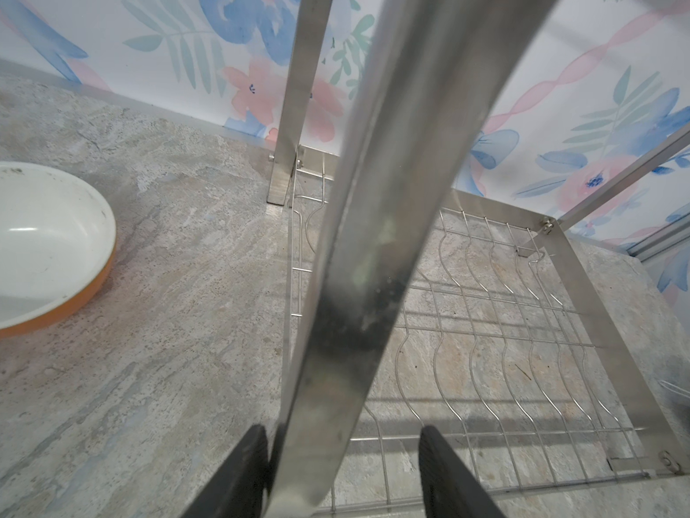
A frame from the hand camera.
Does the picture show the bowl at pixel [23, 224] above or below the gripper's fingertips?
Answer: In the picture, the bowl at pixel [23, 224] is above the gripper's fingertips.
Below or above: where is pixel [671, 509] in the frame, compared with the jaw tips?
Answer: In the frame, pixel [671, 509] is below the jaw tips.
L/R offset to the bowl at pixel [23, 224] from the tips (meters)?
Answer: It comes to 0.232m to the left.
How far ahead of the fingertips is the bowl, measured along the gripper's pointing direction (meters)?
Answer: The bowl is 0.147m ahead.
